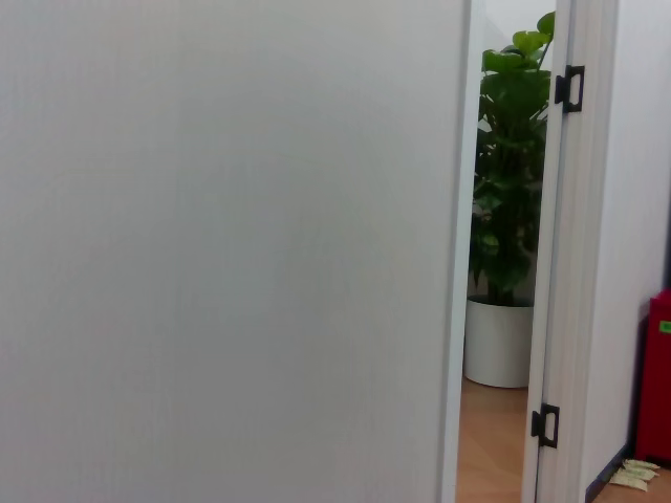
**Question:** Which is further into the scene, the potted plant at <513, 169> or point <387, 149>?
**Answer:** potted plant at <513, 169>

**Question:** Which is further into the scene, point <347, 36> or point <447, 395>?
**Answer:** point <447, 395>

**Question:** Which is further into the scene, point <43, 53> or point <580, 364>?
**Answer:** point <580, 364>

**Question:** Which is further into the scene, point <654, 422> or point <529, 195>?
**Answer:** point <529, 195>

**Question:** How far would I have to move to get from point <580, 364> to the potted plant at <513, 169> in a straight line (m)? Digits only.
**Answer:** 1.10

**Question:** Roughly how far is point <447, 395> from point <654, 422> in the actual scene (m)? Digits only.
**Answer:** 1.45

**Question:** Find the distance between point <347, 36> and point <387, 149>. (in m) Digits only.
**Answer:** 0.16

